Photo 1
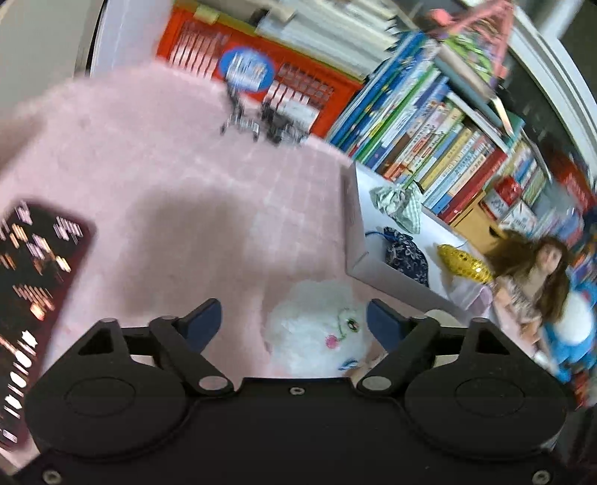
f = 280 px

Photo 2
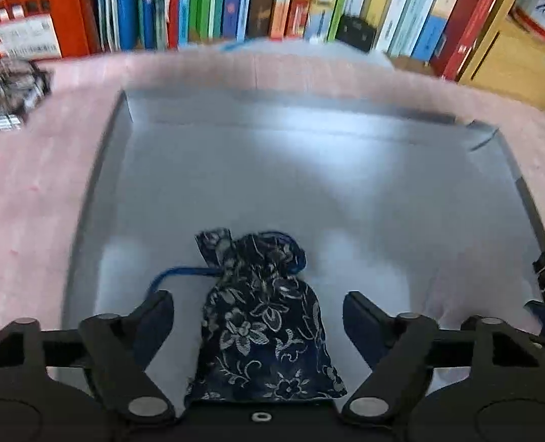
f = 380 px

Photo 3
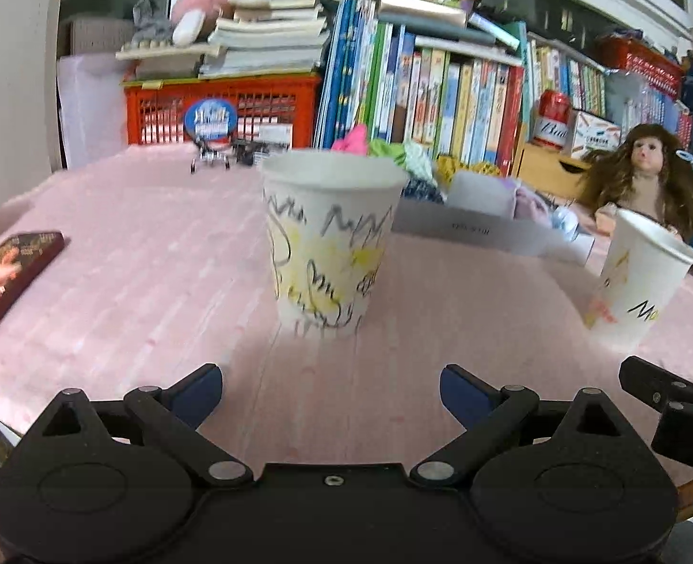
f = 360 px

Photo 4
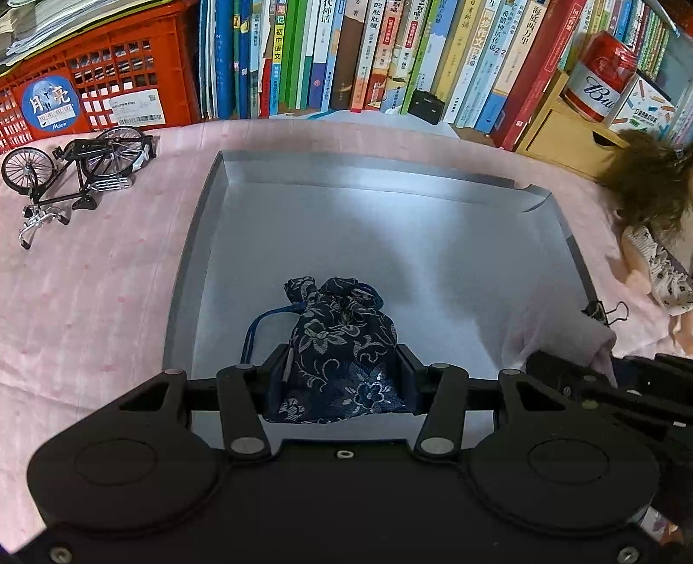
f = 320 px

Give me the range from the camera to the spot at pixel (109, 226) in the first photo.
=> About 17.7 cm.
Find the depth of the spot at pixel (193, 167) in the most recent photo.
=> The camera is 24.8 cm from the spot at pixel (193, 167) in the most recent photo.
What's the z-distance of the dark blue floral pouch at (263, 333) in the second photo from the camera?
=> Estimated at 16.5 cm.
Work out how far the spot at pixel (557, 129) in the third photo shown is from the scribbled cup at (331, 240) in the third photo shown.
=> About 59.6 cm apart.
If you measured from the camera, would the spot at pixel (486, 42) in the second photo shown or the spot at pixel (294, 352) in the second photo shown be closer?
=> Looks like the spot at pixel (294, 352) in the second photo shown.
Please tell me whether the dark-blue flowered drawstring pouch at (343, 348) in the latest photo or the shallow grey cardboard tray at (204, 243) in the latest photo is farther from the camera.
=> The shallow grey cardboard tray is the more distant one.
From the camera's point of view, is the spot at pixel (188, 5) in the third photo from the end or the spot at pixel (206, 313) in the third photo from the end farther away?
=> Probably the spot at pixel (188, 5) in the third photo from the end.
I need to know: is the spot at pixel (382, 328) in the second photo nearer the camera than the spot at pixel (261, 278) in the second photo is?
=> yes
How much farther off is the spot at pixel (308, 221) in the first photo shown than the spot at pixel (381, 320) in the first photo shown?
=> Around 18.6 cm deeper.
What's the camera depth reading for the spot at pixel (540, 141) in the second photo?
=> Somewhere near 33.1 cm.
